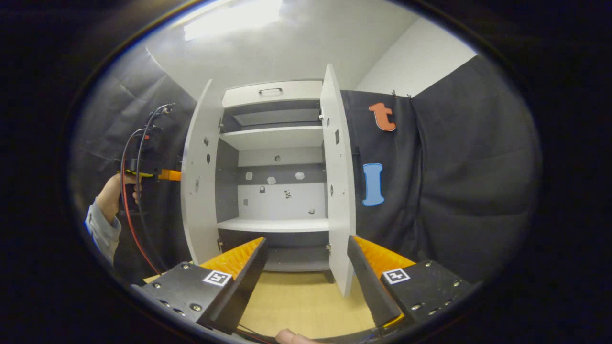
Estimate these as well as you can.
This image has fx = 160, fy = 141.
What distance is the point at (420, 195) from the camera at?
Around 93.3 centimetres.
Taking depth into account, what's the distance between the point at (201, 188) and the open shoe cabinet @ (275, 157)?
Around 51.1 centimetres.
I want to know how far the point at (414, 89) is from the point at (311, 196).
Around 150.1 centimetres.
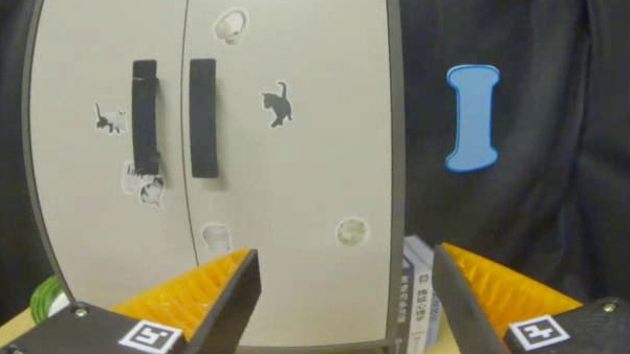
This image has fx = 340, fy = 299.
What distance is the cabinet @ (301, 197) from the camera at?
Around 42.0 centimetres.
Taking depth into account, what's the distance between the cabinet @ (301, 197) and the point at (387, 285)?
Around 20.5 centimetres.
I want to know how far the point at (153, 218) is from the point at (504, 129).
Around 98.2 centimetres.
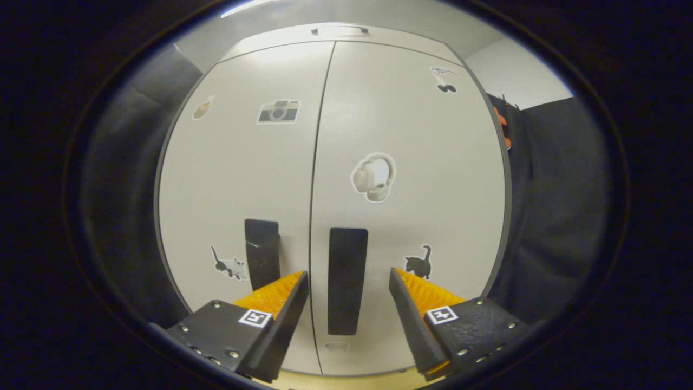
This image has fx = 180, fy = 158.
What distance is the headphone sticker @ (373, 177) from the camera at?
Around 17.5 centimetres.
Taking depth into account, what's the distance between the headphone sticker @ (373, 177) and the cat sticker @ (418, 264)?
Around 12.2 centimetres.
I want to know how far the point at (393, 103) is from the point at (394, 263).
Around 21.3 centimetres.
